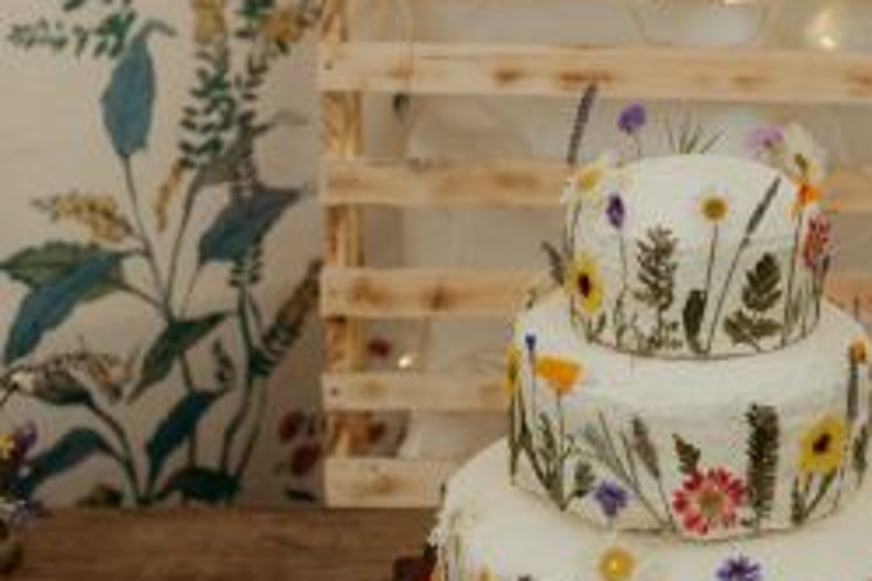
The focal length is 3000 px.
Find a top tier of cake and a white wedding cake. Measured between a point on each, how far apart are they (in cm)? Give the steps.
Top tier of cake: at (695, 253), depth ~ 156.0 cm
White wedding cake: at (688, 474), depth ~ 156.7 cm
Gap across the image ~ 11.5 cm
Depth gap = 156.7 - 156.0 = 0.7 cm
Straight-line distance = sqrt(gap across the image**2 + depth gap**2) = sqrt(11.5**2 + 0.7**2) = 11.5 cm
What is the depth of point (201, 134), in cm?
215.5
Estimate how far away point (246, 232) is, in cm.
218.2
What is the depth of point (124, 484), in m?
2.22
